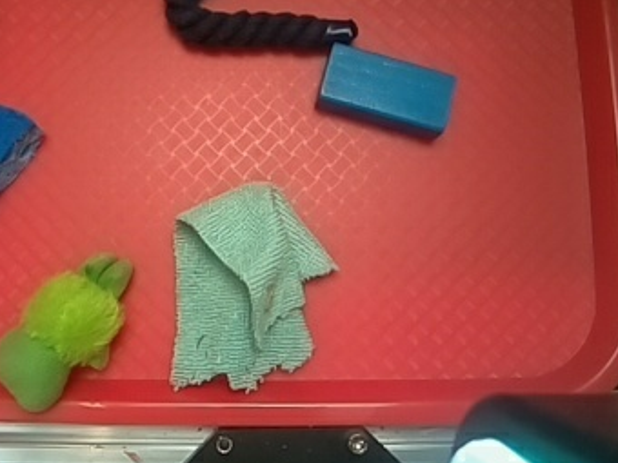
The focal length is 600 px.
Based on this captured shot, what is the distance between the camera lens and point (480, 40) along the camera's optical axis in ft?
1.057

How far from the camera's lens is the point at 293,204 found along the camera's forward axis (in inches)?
11.62

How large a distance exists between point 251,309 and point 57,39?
0.552ft

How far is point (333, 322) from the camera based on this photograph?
0.956ft

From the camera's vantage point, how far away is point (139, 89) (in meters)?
0.291

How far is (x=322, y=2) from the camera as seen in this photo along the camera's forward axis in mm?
311

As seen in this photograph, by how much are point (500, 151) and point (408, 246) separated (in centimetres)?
6.8

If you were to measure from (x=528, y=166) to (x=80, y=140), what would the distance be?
0.223 m

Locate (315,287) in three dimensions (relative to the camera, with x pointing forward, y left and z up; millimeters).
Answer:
(291, -3, -27)

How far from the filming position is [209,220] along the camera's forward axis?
0.275m

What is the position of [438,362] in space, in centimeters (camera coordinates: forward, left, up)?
(29.8, -6.2, -6.3)

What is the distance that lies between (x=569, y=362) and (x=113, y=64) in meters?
0.268

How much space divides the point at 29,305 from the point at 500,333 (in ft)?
0.731

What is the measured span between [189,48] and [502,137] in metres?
0.163

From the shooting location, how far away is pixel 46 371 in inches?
9.79

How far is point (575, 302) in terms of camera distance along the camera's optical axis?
0.313m

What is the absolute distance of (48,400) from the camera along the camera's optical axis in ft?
0.832

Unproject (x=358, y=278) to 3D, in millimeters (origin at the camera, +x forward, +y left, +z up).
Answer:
(296, -24, -23)
